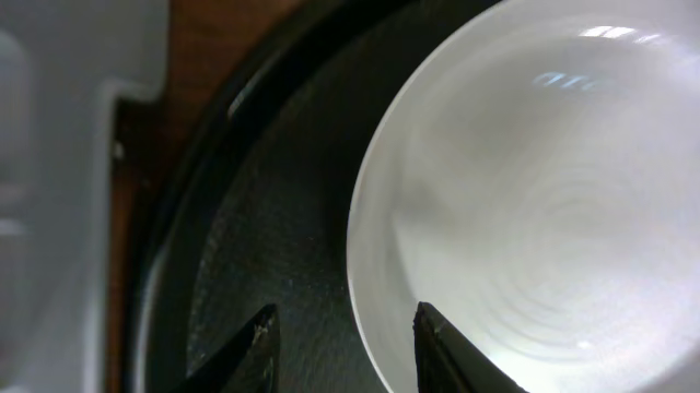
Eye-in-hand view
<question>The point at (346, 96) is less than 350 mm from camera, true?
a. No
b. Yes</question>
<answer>b.</answer>
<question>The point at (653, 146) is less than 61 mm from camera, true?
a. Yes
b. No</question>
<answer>b.</answer>
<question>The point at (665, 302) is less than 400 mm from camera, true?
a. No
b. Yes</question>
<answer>b.</answer>
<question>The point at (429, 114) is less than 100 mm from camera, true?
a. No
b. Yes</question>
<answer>a.</answer>
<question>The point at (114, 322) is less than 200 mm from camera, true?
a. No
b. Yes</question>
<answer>b.</answer>
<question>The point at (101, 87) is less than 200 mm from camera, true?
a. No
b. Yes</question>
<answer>b.</answer>
